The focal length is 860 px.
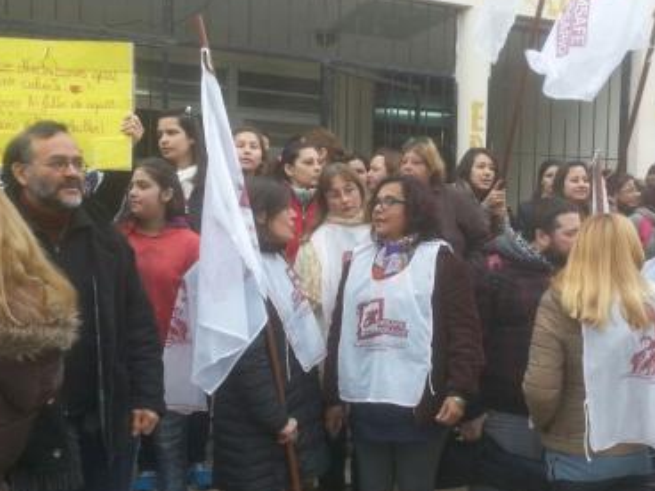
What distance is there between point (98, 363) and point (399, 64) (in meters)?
6.00

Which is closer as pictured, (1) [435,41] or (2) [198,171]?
(2) [198,171]

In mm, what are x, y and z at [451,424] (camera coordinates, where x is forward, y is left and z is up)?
(3389, -498, -720)

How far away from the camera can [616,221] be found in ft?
9.84

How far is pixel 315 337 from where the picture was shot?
364 centimetres

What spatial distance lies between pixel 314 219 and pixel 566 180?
1.75 metres

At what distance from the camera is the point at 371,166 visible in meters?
5.26

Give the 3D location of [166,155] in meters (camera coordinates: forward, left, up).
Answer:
(4.52, 0.83, 0.46)

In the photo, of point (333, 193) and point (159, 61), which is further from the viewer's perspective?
point (159, 61)

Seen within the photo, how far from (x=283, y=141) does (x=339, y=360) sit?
6.16 m

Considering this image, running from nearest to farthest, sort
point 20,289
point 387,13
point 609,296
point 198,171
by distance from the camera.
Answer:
point 20,289 → point 609,296 → point 198,171 → point 387,13

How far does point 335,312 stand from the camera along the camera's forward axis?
12.0 feet

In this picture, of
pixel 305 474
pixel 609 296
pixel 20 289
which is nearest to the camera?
pixel 20 289

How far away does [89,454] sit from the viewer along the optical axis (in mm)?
2891

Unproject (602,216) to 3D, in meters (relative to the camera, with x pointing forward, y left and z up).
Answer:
(3.04, -0.99, 0.11)

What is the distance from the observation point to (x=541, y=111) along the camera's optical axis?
919 centimetres

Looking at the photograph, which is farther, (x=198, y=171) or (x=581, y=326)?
(x=198, y=171)

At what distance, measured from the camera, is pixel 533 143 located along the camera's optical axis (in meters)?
9.15

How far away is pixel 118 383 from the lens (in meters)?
2.96

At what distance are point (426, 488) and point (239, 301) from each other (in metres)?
1.11

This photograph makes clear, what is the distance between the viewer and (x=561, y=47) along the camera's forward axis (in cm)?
454

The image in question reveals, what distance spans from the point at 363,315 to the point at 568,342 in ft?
2.83

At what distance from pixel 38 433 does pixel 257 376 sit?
889mm
